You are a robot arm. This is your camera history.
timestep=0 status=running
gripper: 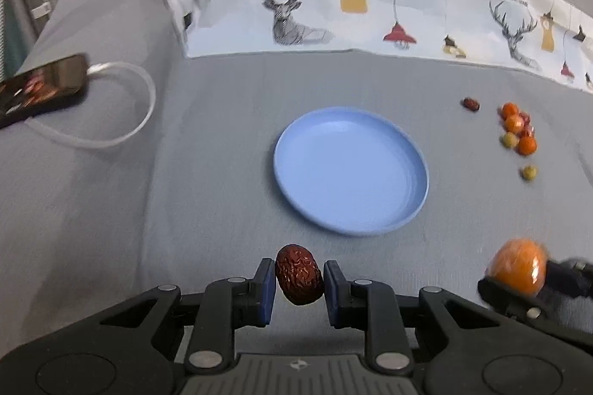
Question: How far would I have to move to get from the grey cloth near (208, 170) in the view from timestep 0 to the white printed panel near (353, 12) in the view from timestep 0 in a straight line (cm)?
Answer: 47 cm

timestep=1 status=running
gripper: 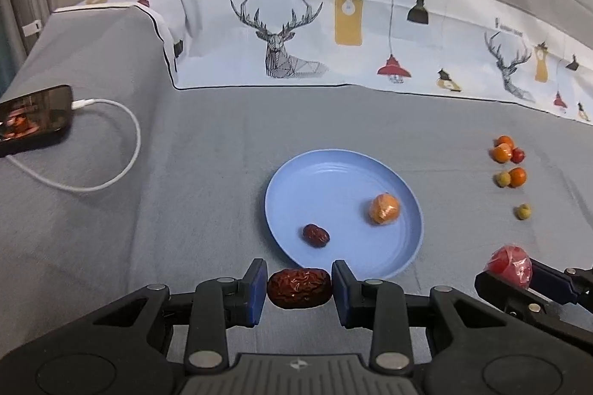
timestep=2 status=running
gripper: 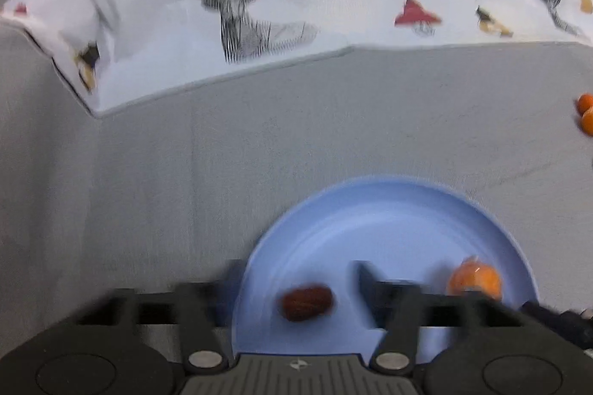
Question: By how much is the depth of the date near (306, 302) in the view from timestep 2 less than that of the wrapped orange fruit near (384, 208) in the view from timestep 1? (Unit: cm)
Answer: 19 cm

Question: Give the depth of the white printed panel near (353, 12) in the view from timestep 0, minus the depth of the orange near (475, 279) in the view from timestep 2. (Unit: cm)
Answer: 44 cm

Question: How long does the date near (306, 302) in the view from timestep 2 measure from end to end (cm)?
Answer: 3 cm

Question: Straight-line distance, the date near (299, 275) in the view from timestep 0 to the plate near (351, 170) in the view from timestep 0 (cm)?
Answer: 29 cm

